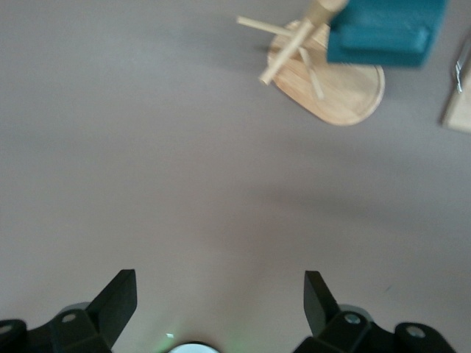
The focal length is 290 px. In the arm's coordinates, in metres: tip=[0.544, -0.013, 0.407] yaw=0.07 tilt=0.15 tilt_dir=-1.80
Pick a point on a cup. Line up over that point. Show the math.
Cup: pixel (386, 29)
Spot straight below the gripper: (241, 162)
Offset right in the picture ≈ 0.145 m
Offset up in the picture ≈ 0.169 m
Picture right, in the arm's axes = (cos(yaw), sin(yaw)) = (cos(0.07), sin(0.07)) = (0.998, 0.070)
Picture up, in the arm's axes = (-sin(yaw), cos(yaw)) = (-0.070, 0.998)
Move = offset right · picture right + offset up · picture up = 0.145 · (0.998, 0.070) + 0.169 · (-0.070, 0.998) = (0.133, 0.179) m
Goal = tip + move = (0.544, -0.013) + (0.133, 0.179) = (0.677, 0.166) m
Distance to move = √(0.133² + 0.179²) = 0.223 m
Lined up before moving (within 0.02 m)? 0.223 ≥ 0.02, so no
